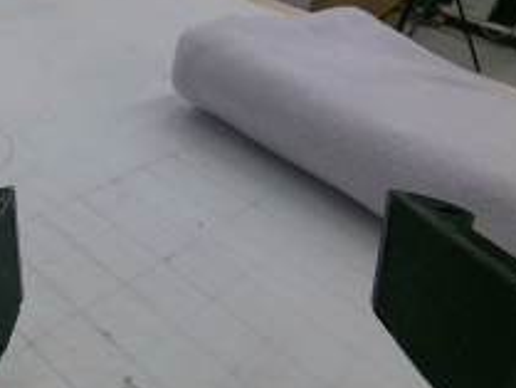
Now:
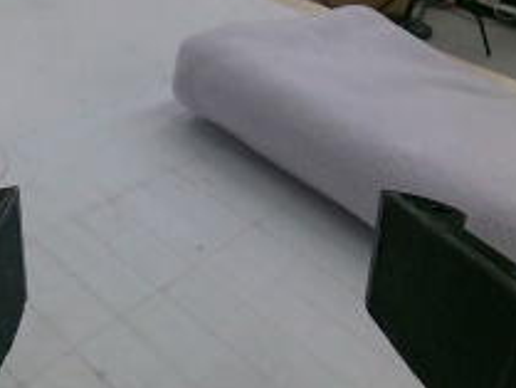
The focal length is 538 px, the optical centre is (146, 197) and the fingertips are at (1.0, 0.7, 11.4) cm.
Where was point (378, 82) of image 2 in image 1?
[369, 74]
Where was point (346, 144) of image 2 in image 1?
[339, 126]
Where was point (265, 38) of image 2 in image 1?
[260, 31]
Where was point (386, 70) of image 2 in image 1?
[376, 63]
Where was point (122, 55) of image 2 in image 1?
[122, 54]
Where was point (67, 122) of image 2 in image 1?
[70, 112]
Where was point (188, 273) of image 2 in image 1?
[190, 246]
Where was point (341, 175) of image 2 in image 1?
[334, 154]
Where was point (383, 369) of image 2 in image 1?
[379, 332]
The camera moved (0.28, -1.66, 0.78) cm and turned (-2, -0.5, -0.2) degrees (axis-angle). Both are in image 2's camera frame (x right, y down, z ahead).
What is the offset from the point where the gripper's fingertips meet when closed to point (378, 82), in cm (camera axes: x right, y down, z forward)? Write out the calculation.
Match in image 1: (369, 74)
Lens distortion: small
Without the rotation = (369, 74) rotated by (2, 0.5, 0.2) degrees = (377, 54)
Parallax in y = 54 - 82 = -28 px
Pixels from centre = 54 - 197 = -143 px
Depth = (focal length * move down - pixels from centre * move ahead) / parallax = (538 * (-1.66) - (-143) * 0.78) / (-28) = (-893.08 - (-111.54)) / (-28) = -781.54 / (-28) = 27.9 cm
Right of the camera = (x - centre x) * depth / focal length = (378 - 146) * 27.9 / 538 = 12.0 cm
Down from the camera = (y - centre y) * depth / focal length = (82 - 197) * 27.9 / 538 = -6.0 cm
Offset = (right, down, depth) - fingertips = (12.0, -6.0, 27.9) - (1.0, 0.7, 11.4) = (11.0, -6.7, 16.5) cm
Between the fingers? no
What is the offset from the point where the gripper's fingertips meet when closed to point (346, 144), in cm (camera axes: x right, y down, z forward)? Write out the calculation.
Match in image 1: (339, 126)
Lens distortion: small
Without the rotation = (339, 126) rotated by (2, 0.5, 0.2) degrees = (346, 107)
Parallax in y = 107 - 144 = -37 px
Pixels from centre = 107 - 197 = -90 px
Depth = (focal length * move down - pixels from centre * move ahead) / parallax = (538 * (-1.66) - (-90) * 0.78) / (-37) = (-893.08 - (-70.2)) / (-37) = -822.88 / (-37) = 22.2 cm
Right of the camera = (x - centre x) * depth / focal length = (346 - 146) * 22.2 / 538 = 8.3 cm
Down from the camera = (y - centre y) * depth / focal length = (144 - 197) * 22.2 / 538 = -2.2 cm
Offset = (right, down, depth) - fingertips = (8.3, -2.2, 22.2) - (1.0, 0.7, 11.4) = (7.3, -2.9, 10.8) cm
Between the fingers? no
